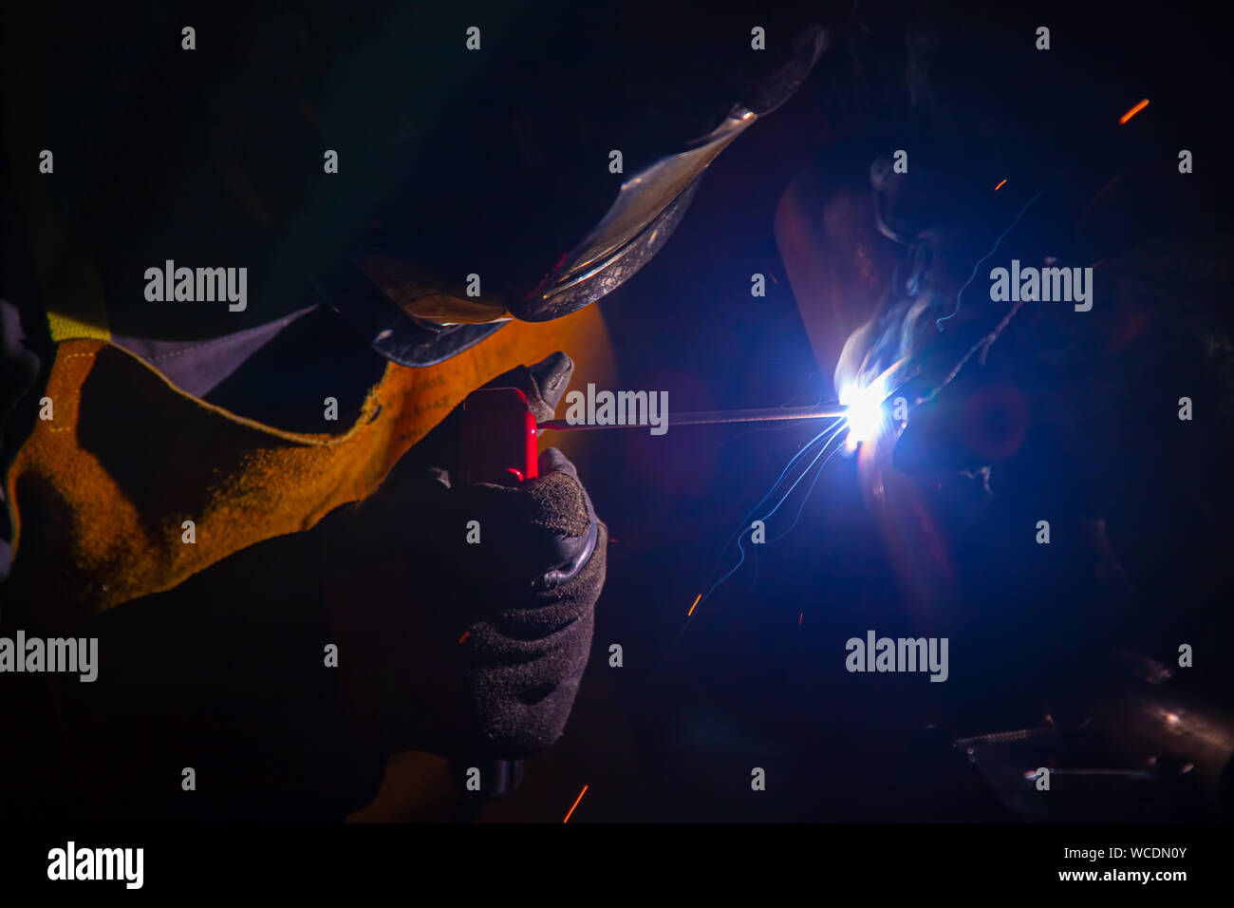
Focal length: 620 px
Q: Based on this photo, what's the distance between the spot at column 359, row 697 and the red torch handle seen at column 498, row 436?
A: 11.2 cm.
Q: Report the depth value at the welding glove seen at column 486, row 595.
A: 22.8 cm.
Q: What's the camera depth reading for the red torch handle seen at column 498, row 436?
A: 23.5 cm.
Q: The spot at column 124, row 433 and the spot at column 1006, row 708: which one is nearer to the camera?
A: The spot at column 124, row 433.
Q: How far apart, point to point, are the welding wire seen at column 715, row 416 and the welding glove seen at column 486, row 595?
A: 11.3 cm.
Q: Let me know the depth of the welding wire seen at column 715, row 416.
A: 25.5 cm.
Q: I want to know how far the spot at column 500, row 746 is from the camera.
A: 23.5 cm.
